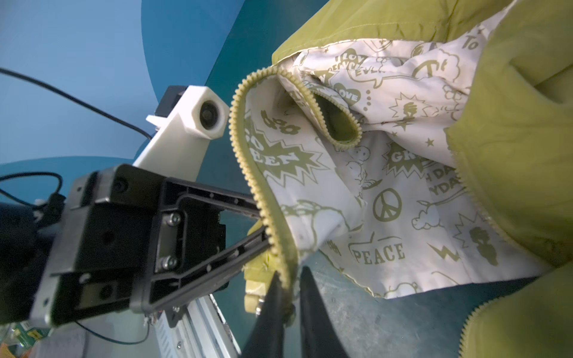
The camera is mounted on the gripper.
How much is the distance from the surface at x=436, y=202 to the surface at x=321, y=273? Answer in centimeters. Approximately 13 centimetres.
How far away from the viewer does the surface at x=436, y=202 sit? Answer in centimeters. Approximately 18 centimetres.
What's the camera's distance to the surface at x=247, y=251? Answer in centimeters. Approximately 10 centimetres.
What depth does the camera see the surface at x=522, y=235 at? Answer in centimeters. Approximately 13 centimetres.
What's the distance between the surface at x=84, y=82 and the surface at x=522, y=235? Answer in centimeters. Approximately 75 centimetres.
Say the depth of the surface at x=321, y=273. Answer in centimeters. Approximately 22 centimetres.
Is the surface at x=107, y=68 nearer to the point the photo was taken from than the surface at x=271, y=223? No.
